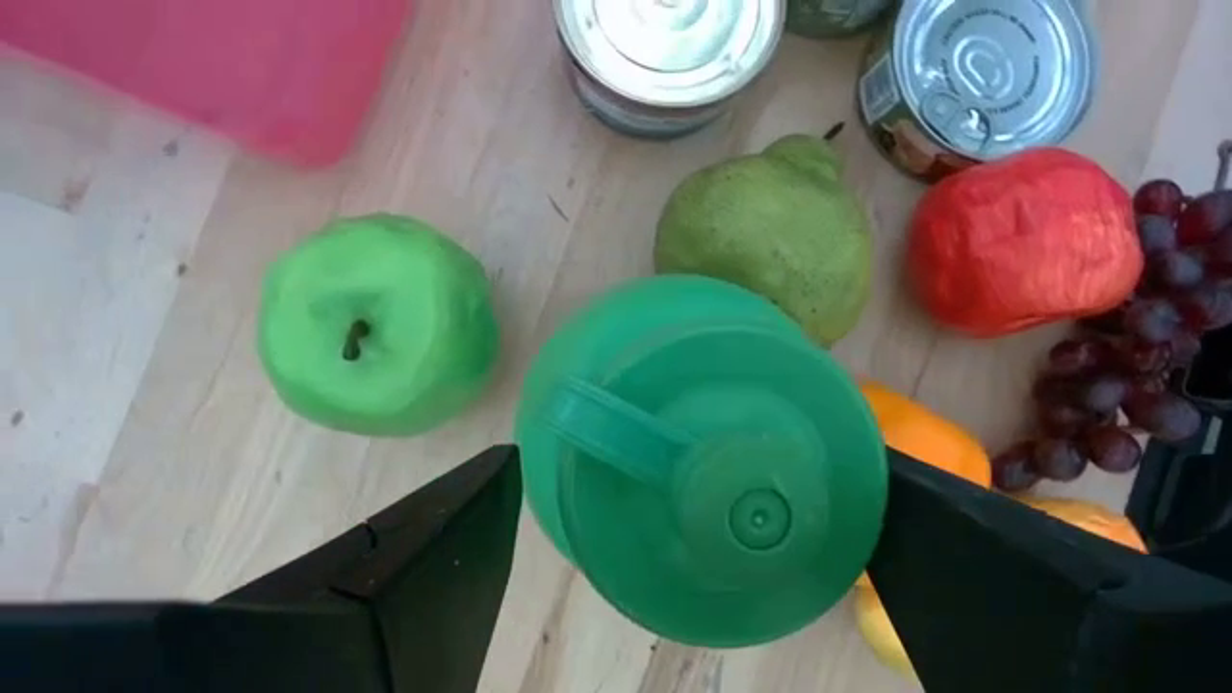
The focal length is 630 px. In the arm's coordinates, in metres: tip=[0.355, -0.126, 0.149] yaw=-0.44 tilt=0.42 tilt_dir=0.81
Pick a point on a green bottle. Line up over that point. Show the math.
Green bottle: pixel (703, 453)
Going straight down, the gripper lands at: (678, 462)
Gap right in the picture ~ -0.004 m
Gap up in the picture ~ 0.005 m
Picture right, in the arm's axes = (cos(yaw), sin(yaw)) = (cos(-0.44), sin(-0.44)) = (0.905, -0.426)
Picture up, in the arm's axes = (-sin(yaw), cos(yaw)) = (0.426, 0.905)
Move = gap right * picture right + gap up * picture up = -0.004 * (0.905, -0.426) + 0.005 * (0.426, 0.905) = (-0.001, 0.006) m
Goal = tip + move = (0.355, -0.126) + (-0.001, 0.006) = (0.354, -0.120) m
Length of the move = sqrt((-0.001)**2 + 0.006**2) = 0.006 m
Lined up before moving (within 0.02 m)? 0.006 < 0.02, so yes
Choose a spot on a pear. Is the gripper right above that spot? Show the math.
Pear: pixel (765, 220)
Going straight down, the gripper lands at: (678, 462)
Gap right in the picture ~ 0.047 m
Gap up in the picture ~ 0.065 m
Picture right, in the arm's axes = (cos(yaw), sin(yaw)) = (cos(-0.44), sin(-0.44)) = (0.905, -0.426)
Picture up, in the arm's axes = (-sin(yaw), cos(yaw)) = (0.426, 0.905)
Move = gap right * picture right + gap up * picture up = 0.047 * (0.905, -0.426) + 0.065 * (0.426, 0.905) = (0.070, 0.039) m
Goal = tip + move = (0.355, -0.126) + (0.070, 0.039) = (0.425, -0.087) m
Length of the move = sqrt(0.070**2 + 0.039**2) = 0.080 m
Lined up (within 0.02 m)? 0.080 >= 0.02, so no
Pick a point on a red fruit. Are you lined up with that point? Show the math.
Red fruit: pixel (1019, 243)
Going straight down, the gripper lands at: (678, 462)
Gap right in the picture ~ 0.136 m
Gap up in the picture ~ 0.061 m
Picture right, in the arm's axes = (cos(yaw), sin(yaw)) = (cos(-0.44), sin(-0.44)) = (0.905, -0.426)
Picture up, in the arm's axes = (-sin(yaw), cos(yaw)) = (0.426, 0.905)
Move = gap right * picture right + gap up * picture up = 0.136 * (0.905, -0.426) + 0.061 * (0.426, 0.905) = (0.149, -0.003) m
Goal = tip + move = (0.355, -0.126) + (0.149, -0.003) = (0.504, -0.129) m
Length of the move = sqrt(0.149**2 + (-0.003)**2) = 0.149 m
Lined up (within 0.02 m)? 0.149 >= 0.02, so no
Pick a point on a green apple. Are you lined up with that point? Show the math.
Green apple: pixel (376, 347)
Going straight down, the gripper lands at: (678, 462)
Gap right in the picture ~ -0.073 m
Gap up in the picture ~ 0.025 m
Picture right, in the arm's axes = (cos(yaw), sin(yaw)) = (cos(-0.44), sin(-0.44)) = (0.905, -0.426)
Picture up, in the arm's axes = (-sin(yaw), cos(yaw)) = (0.426, 0.905)
Move = gap right * picture right + gap up * picture up = -0.073 * (0.905, -0.426) + 0.025 * (0.426, 0.905) = (-0.055, 0.054) m
Goal = tip + move = (0.355, -0.126) + (-0.055, 0.054) = (0.300, -0.072) m
Length of the move = sqrt((-0.055)**2 + 0.054**2) = 0.077 m
Lined up (within 0.02 m)? 0.077 >= 0.02, so no
